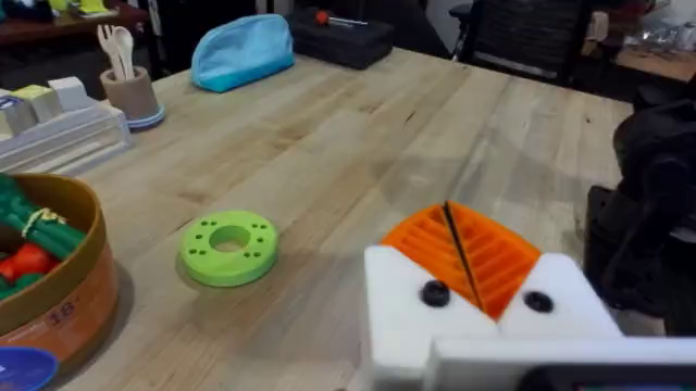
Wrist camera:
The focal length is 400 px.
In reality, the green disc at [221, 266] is 8.5 cm wide.
